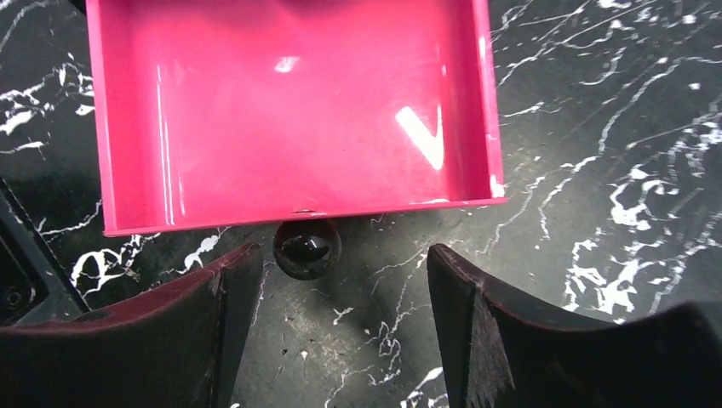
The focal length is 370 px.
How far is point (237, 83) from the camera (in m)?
0.20
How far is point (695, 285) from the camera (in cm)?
23.0
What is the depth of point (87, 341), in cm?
5.5
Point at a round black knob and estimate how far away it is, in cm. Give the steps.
Pixel: (306, 240)
Edges: (273, 253), (339, 247)
Size in pixels = √((339 − 273)² + (253 − 247)²) = 66 px
Real size ≈ 3.3 cm
Distance from the camera = focal length × real size ÷ size in pixels = 370 × 3.3 ÷ 66 = 18.5 cm
